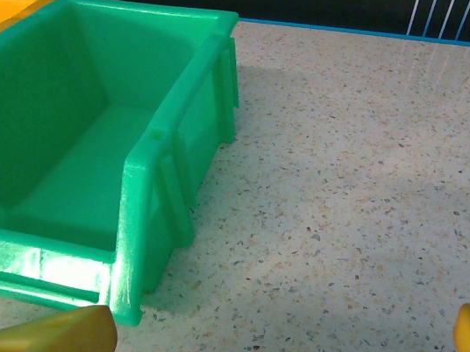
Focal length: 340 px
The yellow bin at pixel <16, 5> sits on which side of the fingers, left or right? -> That's left.
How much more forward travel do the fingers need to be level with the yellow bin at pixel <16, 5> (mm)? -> Approximately 190 mm.
